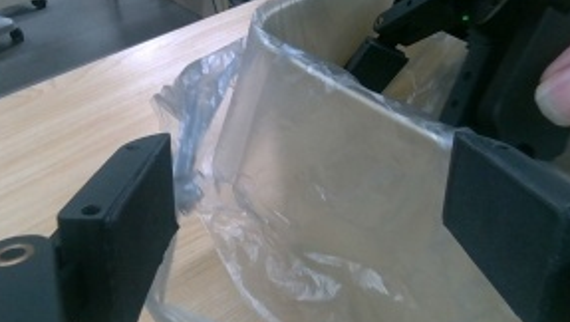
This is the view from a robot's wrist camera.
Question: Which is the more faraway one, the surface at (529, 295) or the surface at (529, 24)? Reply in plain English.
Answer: When the surface at (529, 295) and the surface at (529, 24) are compared by camera distance, the farther is the surface at (529, 24).

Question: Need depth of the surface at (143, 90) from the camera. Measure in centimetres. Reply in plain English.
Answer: In camera coordinates, the surface at (143, 90) has a depth of 39.2 cm.

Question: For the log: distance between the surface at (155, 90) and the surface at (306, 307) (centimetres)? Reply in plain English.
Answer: As the crow flies, the surface at (155, 90) to the surface at (306, 307) is 26.0 cm.

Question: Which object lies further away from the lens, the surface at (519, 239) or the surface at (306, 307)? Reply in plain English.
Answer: Between the surface at (519, 239) and the surface at (306, 307), the greater distance from the camera belongs to the surface at (306, 307).

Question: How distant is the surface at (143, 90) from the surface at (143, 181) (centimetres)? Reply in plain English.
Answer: As the crow flies, the surface at (143, 181) to the surface at (143, 90) is 33.9 cm.

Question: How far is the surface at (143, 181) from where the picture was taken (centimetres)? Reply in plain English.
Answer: Seen from the camera, the surface at (143, 181) lies at a depth of 7.7 cm.

